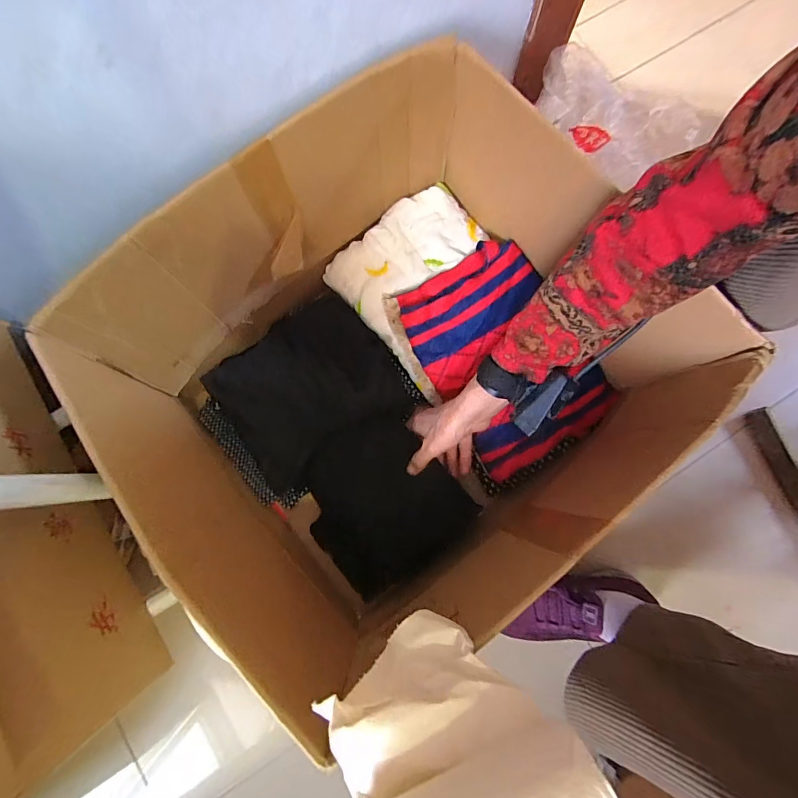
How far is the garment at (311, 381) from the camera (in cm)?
57.6
